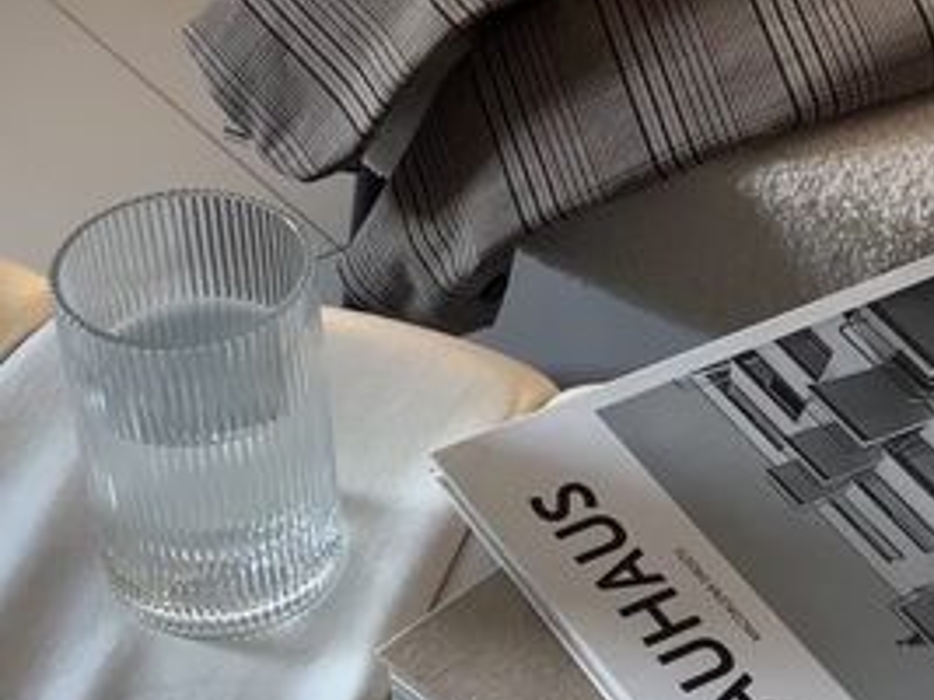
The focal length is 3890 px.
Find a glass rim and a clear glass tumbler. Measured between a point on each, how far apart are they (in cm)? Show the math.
Glass rim: at (169, 197), depth ≈ 118.6 cm
Clear glass tumbler: at (201, 407), depth ≈ 113.1 cm
Gap across the image ≈ 6.5 cm
Depth gap = 118.6 - 113.1 = 5.5 cm
Distance = √(gap across the image² + depth gap²) = √(6.5² + 5.5²) = 8.5 cm
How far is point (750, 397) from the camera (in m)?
1.17
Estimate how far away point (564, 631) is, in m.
1.10
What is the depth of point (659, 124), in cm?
134.3
